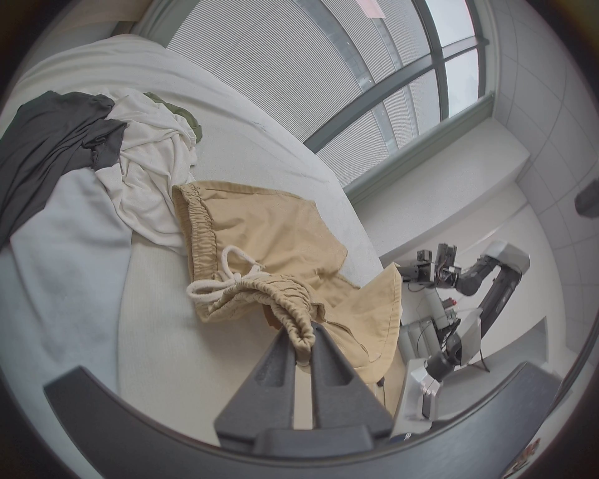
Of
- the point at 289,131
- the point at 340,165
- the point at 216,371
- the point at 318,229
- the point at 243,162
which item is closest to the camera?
the point at 216,371

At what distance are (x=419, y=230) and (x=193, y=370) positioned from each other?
217.8 centimetres

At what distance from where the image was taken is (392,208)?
72.44 inches

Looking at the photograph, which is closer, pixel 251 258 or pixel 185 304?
pixel 185 304

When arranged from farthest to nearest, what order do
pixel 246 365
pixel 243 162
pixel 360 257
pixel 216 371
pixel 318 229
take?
pixel 360 257
pixel 318 229
pixel 243 162
pixel 246 365
pixel 216 371

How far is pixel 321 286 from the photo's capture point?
14.21 inches

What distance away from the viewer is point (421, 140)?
1324mm

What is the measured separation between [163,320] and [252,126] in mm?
668

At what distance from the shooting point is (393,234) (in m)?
1.818

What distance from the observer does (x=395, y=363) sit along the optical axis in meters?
1.452

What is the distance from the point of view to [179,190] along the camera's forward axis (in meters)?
0.169

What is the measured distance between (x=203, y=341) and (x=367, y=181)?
2.006 m

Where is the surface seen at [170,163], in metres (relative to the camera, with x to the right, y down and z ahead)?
(-0.170, -0.102, 0.166)

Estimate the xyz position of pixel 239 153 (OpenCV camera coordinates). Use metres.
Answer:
(-0.153, -0.222, 0.370)

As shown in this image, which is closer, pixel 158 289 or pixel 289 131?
pixel 158 289

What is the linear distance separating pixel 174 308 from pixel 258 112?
99.3 centimetres

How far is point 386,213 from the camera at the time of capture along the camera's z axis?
187.9 centimetres

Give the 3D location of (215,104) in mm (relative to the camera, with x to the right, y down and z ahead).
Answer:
(-263, -427, 378)

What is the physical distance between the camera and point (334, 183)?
1.229 meters

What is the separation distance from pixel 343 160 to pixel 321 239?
4.596ft

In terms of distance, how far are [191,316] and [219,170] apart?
0.267 metres

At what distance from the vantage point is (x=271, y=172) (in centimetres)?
45.5

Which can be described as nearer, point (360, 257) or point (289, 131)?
point (360, 257)
